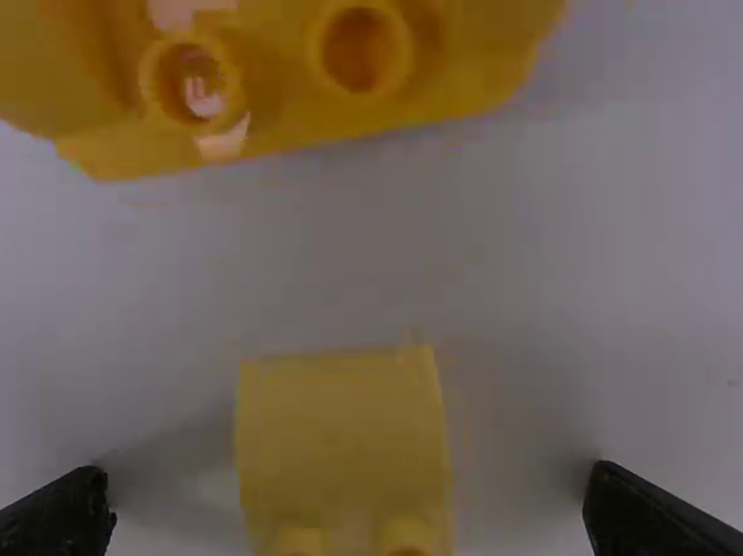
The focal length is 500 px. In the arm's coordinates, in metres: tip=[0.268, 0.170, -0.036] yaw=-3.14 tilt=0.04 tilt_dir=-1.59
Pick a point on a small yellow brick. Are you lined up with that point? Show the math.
Small yellow brick: at (346, 446)
Spot straight below the gripper: (346, 493)
Offset right in the image: about 0.000 m
Offset up in the image: about 0.024 m
Image right, in the arm's axes = (cos(yaw), sin(yaw)) = (cos(-3.14), sin(-3.14)) = (-1.000, -0.002)
Image up, in the arm's axes = (-sin(yaw), cos(yaw)) = (0.002, -1.000)
Move = offset right * image right + offset up * image up = 0.000 * (-1.000, -0.002) + 0.024 * (0.002, -1.000) = (0.000, -0.024) m
Goal = tip + move = (0.268, 0.170) + (0.000, -0.024) = (0.268, 0.146) m
Length of the move = sqrt(0.000^2 + (-0.024)^2) = 0.024 m
Lined up (within 0.02 m)? 0.024 >= 0.02, so no
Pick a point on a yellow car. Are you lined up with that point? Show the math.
Yellow car: at (278, 75)
Spot straight below the gripper: (346, 493)
Offset right in the image: about -0.006 m
Offset up in the image: about 0.072 m
Image right, in the arm's axes = (cos(yaw), sin(yaw)) = (cos(-3.14), sin(-3.14)) = (-1.000, -0.002)
Image up, in the arm's axes = (-sin(yaw), cos(yaw)) = (0.002, -1.000)
Move = offset right * image right + offset up * image up = -0.006 * (-1.000, -0.002) + 0.072 * (0.002, -1.000) = (0.006, -0.072) m
Goal = tip + move = (0.268, 0.170) + (0.006, -0.072) = (0.274, 0.098) m
Length of the move = sqrt(0.006^2 + (-0.072)^2) = 0.072 m
Lined up (within 0.02 m)? 0.072 >= 0.02, so no
